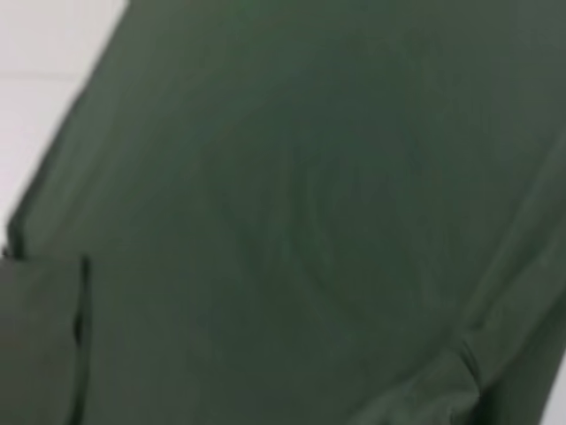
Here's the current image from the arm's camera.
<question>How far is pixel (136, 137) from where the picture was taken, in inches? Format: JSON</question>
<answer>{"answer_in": 18.9}</answer>
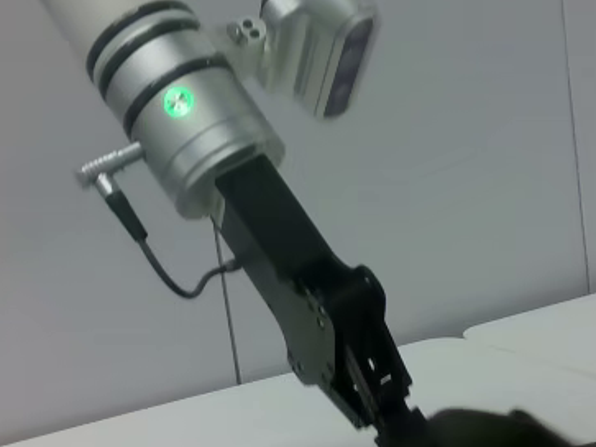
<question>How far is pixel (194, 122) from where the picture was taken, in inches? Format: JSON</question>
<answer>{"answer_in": 17.6}</answer>
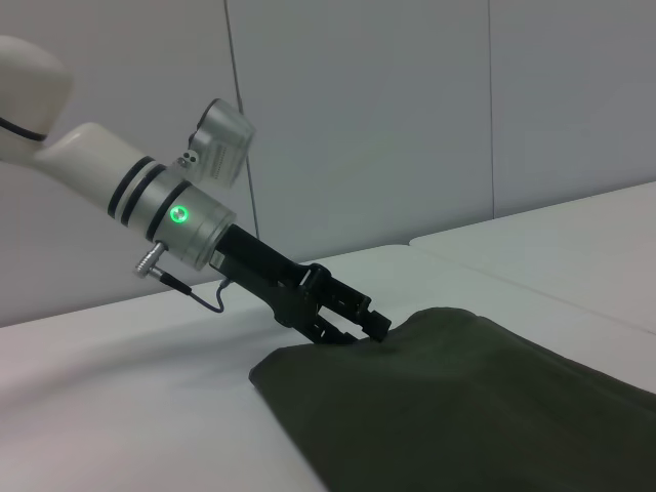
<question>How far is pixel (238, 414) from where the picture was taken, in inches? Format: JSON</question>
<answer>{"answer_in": 18.6}</answer>
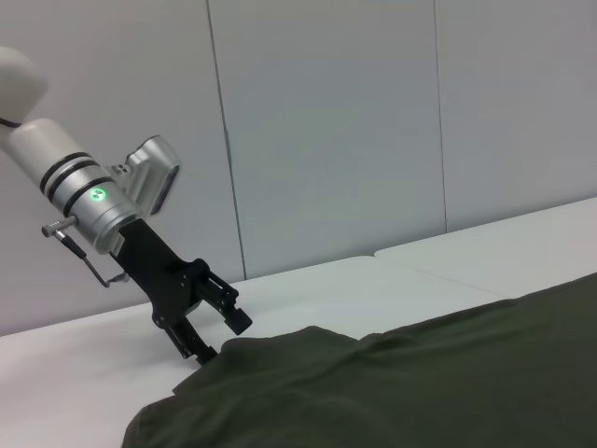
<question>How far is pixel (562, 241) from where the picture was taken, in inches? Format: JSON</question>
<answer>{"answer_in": 34.3}</answer>
